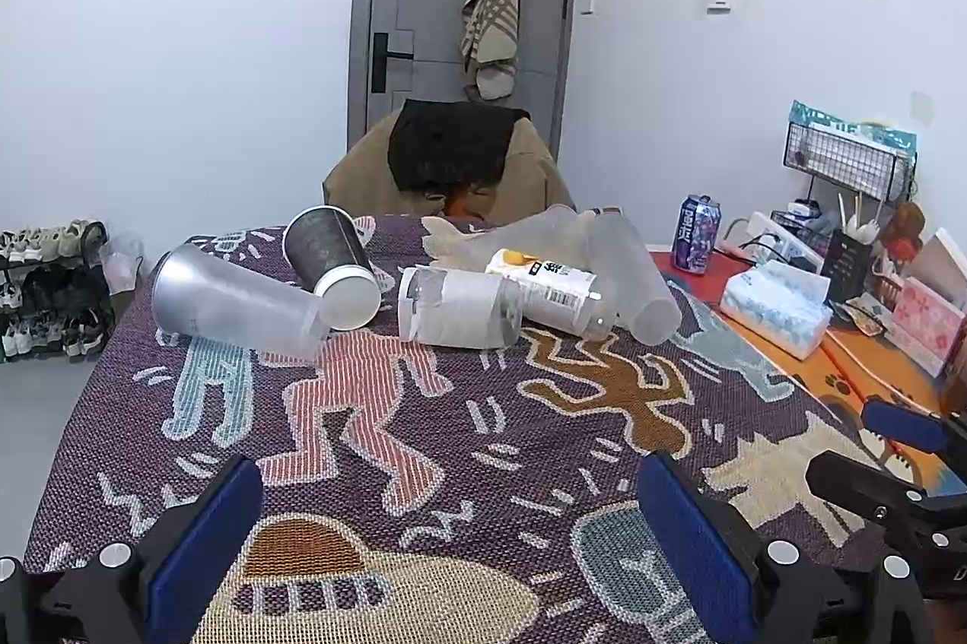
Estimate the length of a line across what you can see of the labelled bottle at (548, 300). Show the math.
Actual size ≈ 6.1 cm
Endpoints: (541, 323), (561, 263)
Size in the image = √((561 − 541)² + (323 − 263)²) = 63 px
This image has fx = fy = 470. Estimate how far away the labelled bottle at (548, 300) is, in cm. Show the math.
Depth = focal length × actual size / size in the image = 470 × 6.1 / 63 = 45.5 cm
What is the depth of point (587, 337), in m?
0.445
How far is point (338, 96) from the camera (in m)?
1.579
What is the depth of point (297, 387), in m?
0.362
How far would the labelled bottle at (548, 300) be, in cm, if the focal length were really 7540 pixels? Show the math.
Depth = focal length × actual size / size in the image = 7540 × 6.1 / 63 = 730.1 cm
